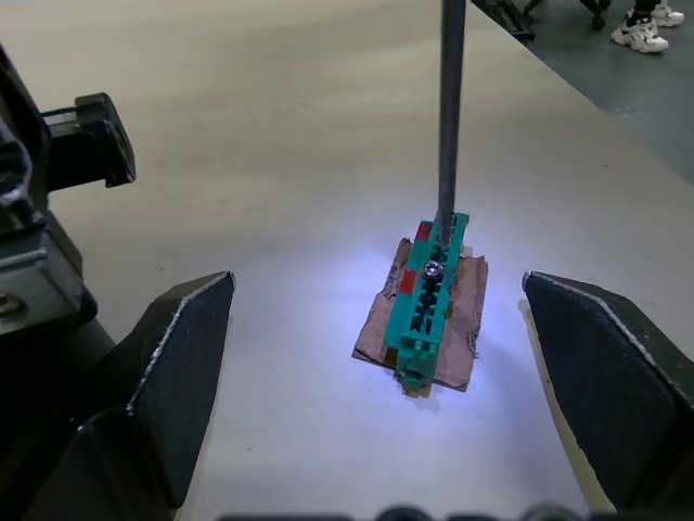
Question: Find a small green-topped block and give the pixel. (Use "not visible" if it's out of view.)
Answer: column 431, row 300

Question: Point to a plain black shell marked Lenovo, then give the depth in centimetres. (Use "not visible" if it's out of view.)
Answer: not visible

